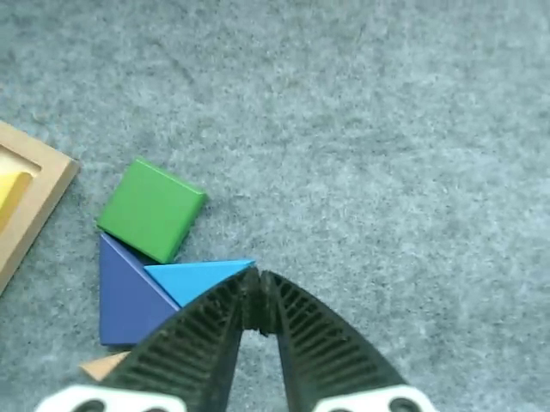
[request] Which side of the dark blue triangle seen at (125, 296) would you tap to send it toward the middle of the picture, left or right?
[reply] left
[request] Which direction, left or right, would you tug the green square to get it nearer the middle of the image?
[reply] right
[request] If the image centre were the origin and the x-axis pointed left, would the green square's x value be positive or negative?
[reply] positive
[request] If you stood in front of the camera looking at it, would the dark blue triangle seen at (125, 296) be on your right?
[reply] yes
